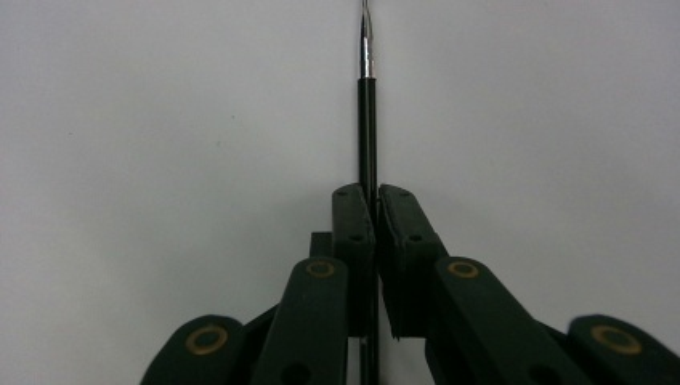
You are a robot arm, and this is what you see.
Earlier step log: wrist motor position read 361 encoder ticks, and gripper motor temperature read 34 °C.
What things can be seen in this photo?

A black robotic gripper, a thin black rod with a shiny metal end, and a pale plain surface

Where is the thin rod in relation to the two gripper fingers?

Between them

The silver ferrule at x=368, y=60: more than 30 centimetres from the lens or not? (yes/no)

No.

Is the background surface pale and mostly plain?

Yes

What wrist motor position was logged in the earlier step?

361 encoder ticks

